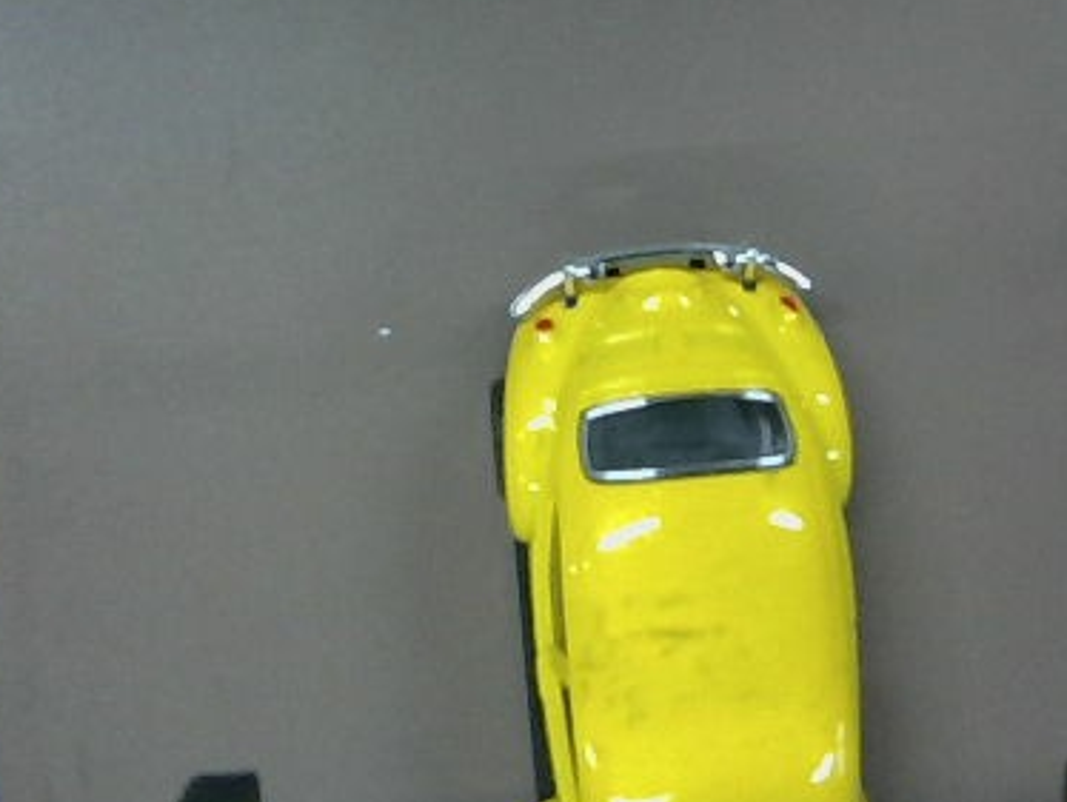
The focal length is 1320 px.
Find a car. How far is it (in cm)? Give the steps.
Location: (674, 432)
Endpoints: (527, 642), (856, 617)
Apparent span = sqrt((856 - 527)^2 + (642 - 617)^2) = 330 px
Real span ≈ 4.2 cm
Depth = focal length * real span / apparent span = 1320 * 4.2 / 330 = 16.8 cm
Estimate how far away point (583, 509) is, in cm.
16.4
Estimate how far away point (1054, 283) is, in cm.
19.2
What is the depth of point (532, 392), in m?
0.174
